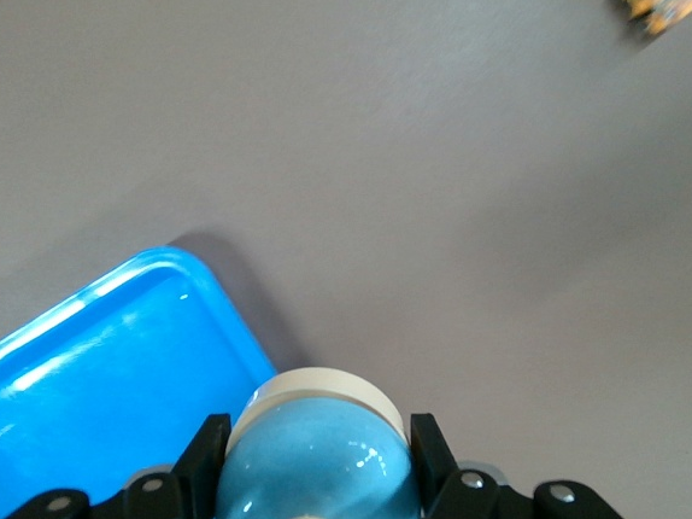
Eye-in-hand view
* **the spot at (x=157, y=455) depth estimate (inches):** 14.0
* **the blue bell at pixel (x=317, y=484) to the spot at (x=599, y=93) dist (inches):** 12.2
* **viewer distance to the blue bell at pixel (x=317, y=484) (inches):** 4.6
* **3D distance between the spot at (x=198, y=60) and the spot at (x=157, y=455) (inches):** 11.5
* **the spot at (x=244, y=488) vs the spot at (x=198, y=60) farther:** spot at (x=198, y=60)
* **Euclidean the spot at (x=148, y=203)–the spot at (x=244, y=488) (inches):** 10.1
